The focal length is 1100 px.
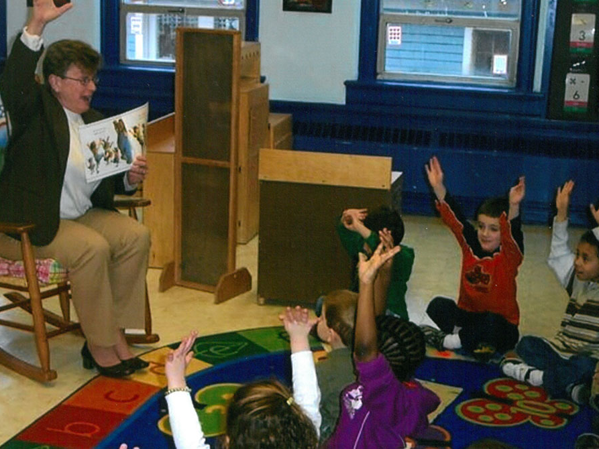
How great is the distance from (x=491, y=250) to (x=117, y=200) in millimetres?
1476

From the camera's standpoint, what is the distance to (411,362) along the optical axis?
2.94 metres

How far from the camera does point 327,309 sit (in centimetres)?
304

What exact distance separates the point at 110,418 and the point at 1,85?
1.20m

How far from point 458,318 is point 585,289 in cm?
56

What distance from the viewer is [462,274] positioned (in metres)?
4.35

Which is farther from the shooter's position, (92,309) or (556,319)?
(556,319)

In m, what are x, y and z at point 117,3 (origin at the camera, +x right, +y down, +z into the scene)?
(-1.12, -1.36, 6.74)

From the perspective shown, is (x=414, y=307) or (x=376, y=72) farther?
(x=376, y=72)

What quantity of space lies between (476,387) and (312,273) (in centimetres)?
99

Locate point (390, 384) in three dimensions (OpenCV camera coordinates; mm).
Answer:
(222, 392, 2686)

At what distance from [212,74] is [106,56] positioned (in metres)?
2.36

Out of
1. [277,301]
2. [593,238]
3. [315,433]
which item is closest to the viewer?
[315,433]

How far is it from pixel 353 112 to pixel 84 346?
2.89 m

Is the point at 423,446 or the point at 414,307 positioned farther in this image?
the point at 414,307

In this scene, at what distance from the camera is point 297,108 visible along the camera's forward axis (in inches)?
257

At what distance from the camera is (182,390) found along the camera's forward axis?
2241mm

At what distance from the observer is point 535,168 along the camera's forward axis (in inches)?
245

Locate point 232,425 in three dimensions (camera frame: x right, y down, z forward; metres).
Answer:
(-0.12, 0.36, 1.97)

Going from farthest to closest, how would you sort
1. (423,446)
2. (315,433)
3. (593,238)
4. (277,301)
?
(277,301)
(593,238)
(423,446)
(315,433)

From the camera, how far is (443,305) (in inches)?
174

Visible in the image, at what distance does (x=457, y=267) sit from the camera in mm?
5417

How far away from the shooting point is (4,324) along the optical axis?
4.24m
